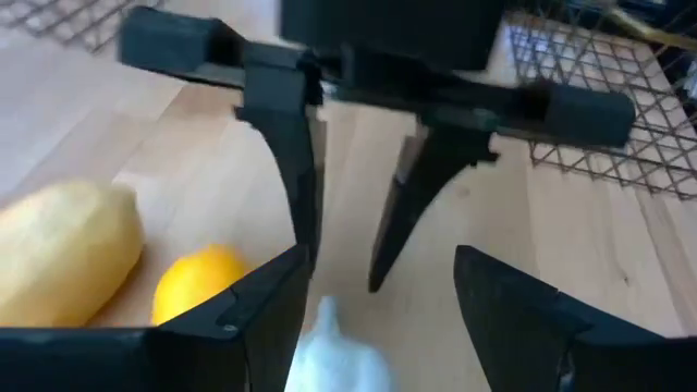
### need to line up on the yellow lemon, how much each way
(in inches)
left: 3; down: 1

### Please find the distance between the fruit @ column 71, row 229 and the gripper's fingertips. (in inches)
5

